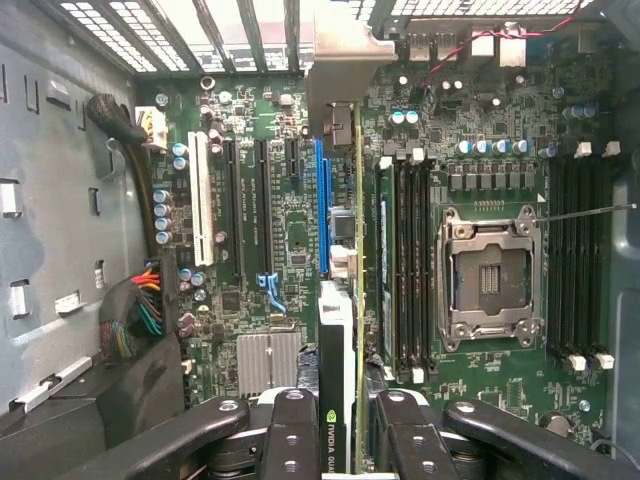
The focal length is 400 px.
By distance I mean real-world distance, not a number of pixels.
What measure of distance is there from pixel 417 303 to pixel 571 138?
158 mm

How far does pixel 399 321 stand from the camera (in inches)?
10.82

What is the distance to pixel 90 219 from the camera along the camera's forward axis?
201 mm

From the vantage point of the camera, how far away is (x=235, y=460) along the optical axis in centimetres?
9.3

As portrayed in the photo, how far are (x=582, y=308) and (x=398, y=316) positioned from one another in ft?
0.441

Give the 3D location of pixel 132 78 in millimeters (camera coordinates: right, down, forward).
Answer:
(-120, -107, 251)

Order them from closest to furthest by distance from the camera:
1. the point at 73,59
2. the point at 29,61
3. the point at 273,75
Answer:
1. the point at 29,61
2. the point at 73,59
3. the point at 273,75

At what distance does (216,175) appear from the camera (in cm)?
26.5

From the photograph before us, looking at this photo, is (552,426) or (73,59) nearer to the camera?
(73,59)

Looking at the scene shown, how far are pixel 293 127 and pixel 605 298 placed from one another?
25.5 cm

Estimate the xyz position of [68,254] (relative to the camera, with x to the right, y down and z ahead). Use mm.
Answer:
(-117, 5, 182)

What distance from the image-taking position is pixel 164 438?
0.275 feet

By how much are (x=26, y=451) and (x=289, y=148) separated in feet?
0.657

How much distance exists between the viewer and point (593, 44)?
0.247 m

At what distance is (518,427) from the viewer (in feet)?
0.296

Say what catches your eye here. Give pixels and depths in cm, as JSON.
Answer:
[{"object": "gpu", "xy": [337, 340], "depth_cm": 12.6}, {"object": "motherboard", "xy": [270, 130], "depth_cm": 26.6}]

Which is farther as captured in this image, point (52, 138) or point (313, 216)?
point (313, 216)

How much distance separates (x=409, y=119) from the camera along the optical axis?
0.853 feet
